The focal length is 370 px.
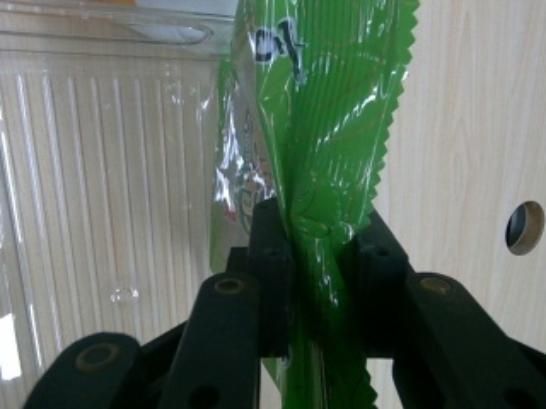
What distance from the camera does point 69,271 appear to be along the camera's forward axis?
7.81 inches

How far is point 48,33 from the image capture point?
175 mm

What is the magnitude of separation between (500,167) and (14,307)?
13.57 inches

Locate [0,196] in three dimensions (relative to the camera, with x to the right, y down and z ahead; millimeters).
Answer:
(-133, -4, 181)

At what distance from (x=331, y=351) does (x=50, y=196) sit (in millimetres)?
173

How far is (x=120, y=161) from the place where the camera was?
0.197 metres

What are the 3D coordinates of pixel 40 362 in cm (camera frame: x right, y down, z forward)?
(-12.7, 8.6, 20.2)

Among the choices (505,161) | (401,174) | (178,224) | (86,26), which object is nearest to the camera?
(86,26)

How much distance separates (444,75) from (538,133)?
114 mm

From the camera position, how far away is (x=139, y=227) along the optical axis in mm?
207

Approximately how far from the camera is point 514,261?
325mm

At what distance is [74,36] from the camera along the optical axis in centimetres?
17.9

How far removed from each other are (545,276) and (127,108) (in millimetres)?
385

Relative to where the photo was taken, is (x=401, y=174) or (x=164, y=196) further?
(x=401, y=174)

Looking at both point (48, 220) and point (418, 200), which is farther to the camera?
point (418, 200)

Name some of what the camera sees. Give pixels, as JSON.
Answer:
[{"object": "green snack packet", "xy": [318, 128]}]

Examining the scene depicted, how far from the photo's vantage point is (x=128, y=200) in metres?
0.202

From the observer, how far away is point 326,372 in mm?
73
